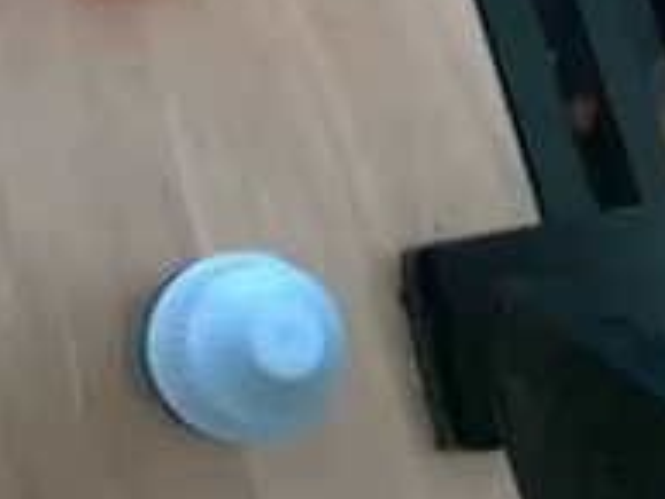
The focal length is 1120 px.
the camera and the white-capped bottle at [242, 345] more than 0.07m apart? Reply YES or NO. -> YES
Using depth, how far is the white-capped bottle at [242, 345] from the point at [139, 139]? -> 0.050m
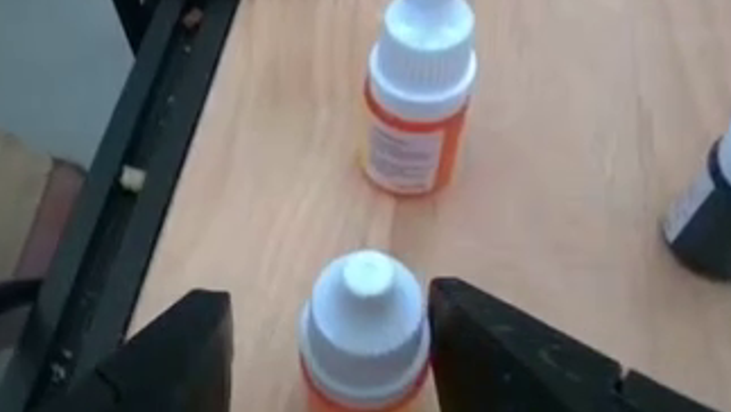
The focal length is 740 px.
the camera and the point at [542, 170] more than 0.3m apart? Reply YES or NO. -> NO
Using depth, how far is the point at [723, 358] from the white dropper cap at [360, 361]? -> 0.070m
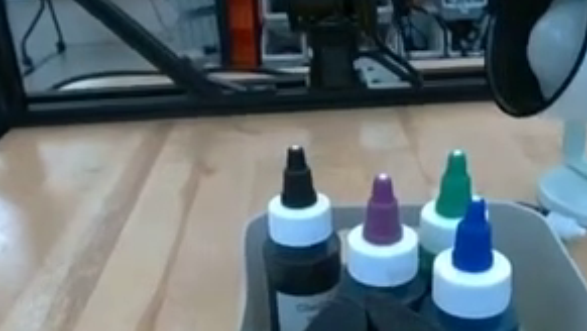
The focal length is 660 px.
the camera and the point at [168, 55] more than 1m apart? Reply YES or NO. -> NO
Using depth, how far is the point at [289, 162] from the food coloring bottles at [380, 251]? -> 0.055m
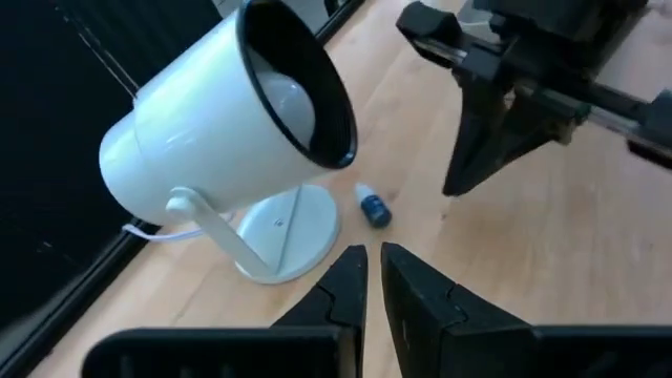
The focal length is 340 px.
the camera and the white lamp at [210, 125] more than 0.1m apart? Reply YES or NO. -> YES
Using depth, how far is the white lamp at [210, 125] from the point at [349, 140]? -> 0.090m
